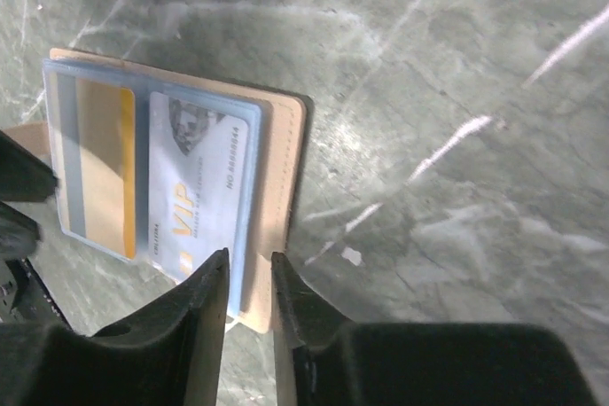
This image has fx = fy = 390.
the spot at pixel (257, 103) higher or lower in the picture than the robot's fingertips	Higher.
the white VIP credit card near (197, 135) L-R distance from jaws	0.021 meters to the left.
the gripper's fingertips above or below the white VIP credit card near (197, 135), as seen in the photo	Below.
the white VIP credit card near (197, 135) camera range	0.154 meters.
